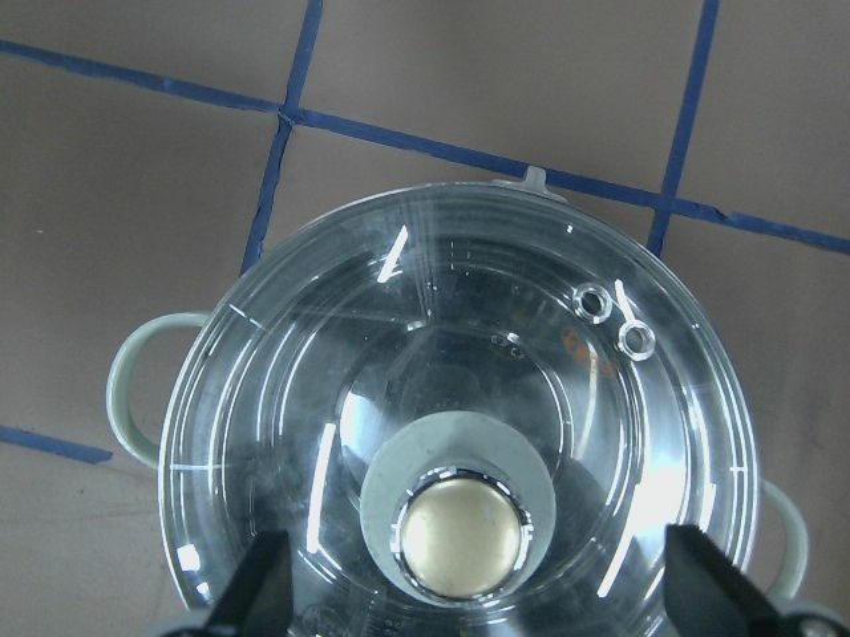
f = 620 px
hmm, the lid at (417,425)... left of my hand or right?
=> left
Determine the axial distance between the fingertips and the lid at (417,425). A rough figure will do.
=> ~6 cm
